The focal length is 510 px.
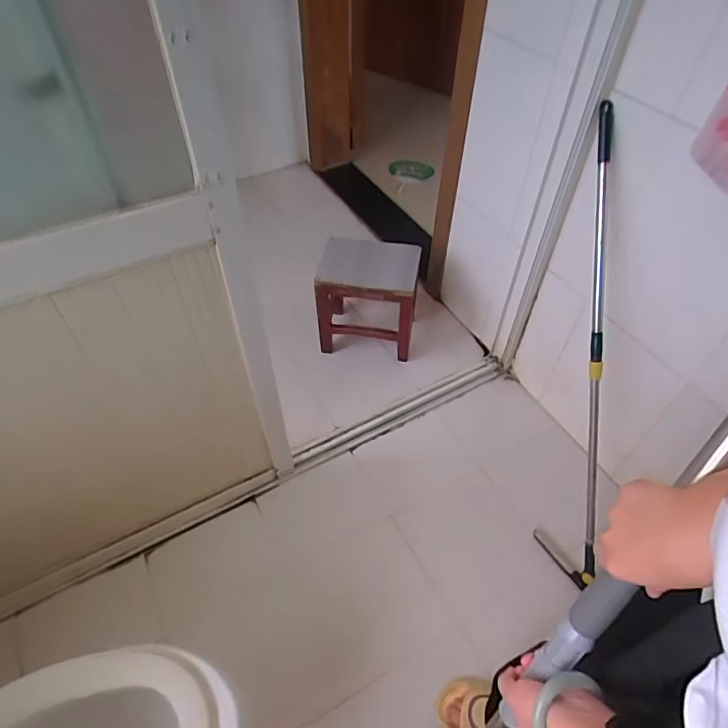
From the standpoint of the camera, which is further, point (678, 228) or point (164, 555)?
point (164, 555)

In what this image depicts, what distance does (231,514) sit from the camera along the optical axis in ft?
4.470

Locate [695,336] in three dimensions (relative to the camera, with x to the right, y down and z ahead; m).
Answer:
(0.725, -0.061, 1.110)

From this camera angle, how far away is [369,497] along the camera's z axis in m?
1.427

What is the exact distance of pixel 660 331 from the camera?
112.5 centimetres

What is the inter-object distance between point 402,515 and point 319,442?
315 millimetres

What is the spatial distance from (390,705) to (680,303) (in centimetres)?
106.8

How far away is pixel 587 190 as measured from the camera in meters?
1.130

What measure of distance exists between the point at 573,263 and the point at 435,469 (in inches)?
26.66

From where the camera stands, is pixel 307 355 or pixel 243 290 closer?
pixel 243 290

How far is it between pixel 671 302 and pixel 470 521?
72.7 cm

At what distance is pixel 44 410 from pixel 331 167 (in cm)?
177.7

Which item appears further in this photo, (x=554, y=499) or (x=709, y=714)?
(x=554, y=499)

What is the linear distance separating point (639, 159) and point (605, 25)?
234mm

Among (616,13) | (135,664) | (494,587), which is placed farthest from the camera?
(494,587)

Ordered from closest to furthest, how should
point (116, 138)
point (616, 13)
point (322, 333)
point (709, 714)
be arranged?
1. point (709, 714)
2. point (116, 138)
3. point (616, 13)
4. point (322, 333)

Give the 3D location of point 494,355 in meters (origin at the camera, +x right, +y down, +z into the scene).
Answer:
(0.428, -0.029, 1.657)

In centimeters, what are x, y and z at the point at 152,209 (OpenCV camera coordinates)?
(-30.5, -22.3, 73.2)

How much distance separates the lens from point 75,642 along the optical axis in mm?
1287

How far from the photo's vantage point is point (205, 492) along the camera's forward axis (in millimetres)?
1311

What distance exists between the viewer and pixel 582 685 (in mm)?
463

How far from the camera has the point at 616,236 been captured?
3.411ft

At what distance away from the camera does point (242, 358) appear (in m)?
1.032
